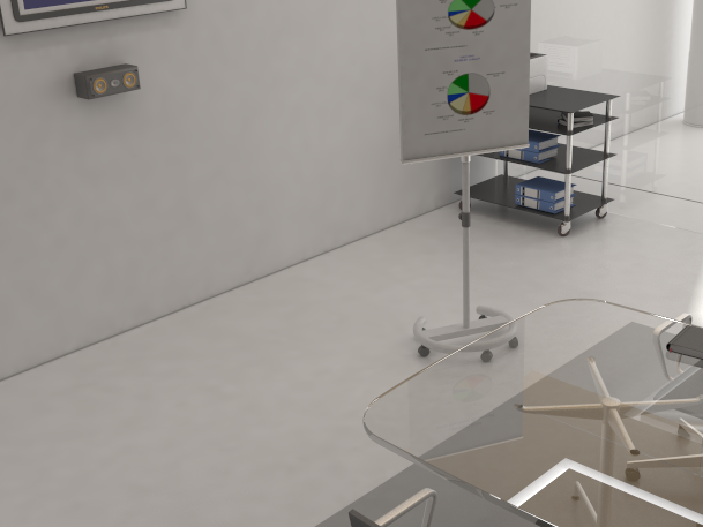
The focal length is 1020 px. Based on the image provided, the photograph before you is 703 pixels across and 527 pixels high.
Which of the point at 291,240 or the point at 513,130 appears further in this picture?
the point at 291,240

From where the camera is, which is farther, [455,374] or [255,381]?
[255,381]

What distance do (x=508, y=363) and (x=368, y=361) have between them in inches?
67.6

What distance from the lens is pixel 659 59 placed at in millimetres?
6513

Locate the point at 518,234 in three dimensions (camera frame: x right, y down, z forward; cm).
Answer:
(112, -19, 681)

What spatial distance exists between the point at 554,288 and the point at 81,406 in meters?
2.72

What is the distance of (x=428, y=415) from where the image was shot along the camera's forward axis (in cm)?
326

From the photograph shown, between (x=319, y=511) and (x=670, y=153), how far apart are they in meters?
3.84

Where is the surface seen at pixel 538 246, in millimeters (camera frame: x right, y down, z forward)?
(1214, -113, 6591)

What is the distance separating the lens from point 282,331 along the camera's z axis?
5588 millimetres

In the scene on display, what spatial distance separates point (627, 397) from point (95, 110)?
125 inches

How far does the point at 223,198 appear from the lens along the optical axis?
596 cm

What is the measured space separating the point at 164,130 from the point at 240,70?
1.95ft

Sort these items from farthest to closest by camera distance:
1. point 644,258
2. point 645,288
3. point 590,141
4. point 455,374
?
1. point 590,141
2. point 644,258
3. point 645,288
4. point 455,374

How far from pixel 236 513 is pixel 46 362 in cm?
180

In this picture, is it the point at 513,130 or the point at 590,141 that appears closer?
the point at 513,130

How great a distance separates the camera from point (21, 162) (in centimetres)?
503

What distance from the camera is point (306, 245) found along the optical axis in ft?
21.4

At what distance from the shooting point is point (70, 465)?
4.45m

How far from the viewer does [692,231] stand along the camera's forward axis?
6702mm

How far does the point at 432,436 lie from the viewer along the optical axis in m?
3.14

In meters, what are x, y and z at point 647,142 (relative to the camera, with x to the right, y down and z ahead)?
(1.97, -0.81, 6.76)

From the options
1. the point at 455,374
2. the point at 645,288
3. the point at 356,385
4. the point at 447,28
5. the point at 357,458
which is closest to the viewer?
the point at 455,374
